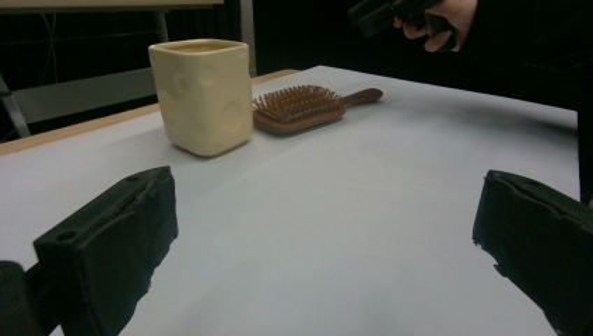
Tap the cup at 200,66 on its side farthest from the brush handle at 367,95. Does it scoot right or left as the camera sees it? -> right
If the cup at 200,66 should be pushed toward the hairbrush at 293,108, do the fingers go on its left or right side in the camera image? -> left
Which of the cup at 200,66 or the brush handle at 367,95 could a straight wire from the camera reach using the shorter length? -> the cup
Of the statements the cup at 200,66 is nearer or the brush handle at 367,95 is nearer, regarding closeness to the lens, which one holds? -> the cup is nearer
